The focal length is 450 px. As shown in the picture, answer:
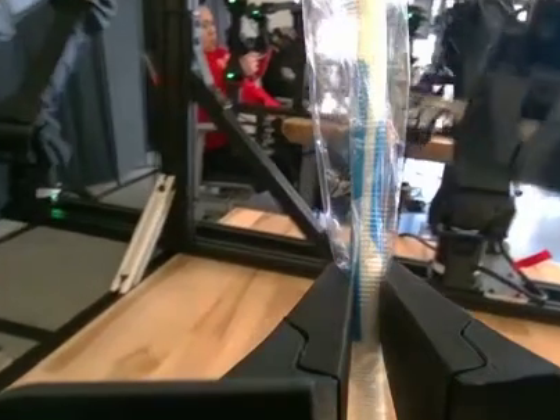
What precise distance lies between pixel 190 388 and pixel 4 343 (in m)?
0.482

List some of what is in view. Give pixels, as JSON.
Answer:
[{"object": "clear wrapper", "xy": [363, 158]}]

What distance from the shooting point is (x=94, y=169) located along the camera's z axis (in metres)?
3.227

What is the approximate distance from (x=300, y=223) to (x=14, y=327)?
0.309 meters

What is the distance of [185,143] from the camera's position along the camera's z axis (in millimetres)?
563

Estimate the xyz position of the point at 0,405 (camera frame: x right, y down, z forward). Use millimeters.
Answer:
(-21, 15, 36)

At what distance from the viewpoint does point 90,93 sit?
3041 millimetres

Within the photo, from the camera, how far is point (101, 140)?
3.233 m

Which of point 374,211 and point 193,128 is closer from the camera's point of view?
point 374,211

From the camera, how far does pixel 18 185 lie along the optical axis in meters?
0.676

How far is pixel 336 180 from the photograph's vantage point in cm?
10.1

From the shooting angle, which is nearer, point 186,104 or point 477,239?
point 477,239

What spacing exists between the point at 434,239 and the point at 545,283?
0.512 ft

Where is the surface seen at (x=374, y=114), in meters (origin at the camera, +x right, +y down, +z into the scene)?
(0.021, -0.021, 0.098)

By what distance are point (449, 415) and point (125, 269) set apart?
52.0 cm

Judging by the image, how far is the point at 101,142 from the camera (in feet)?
10.615

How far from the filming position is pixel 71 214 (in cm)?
69.5

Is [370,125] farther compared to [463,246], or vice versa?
[463,246]
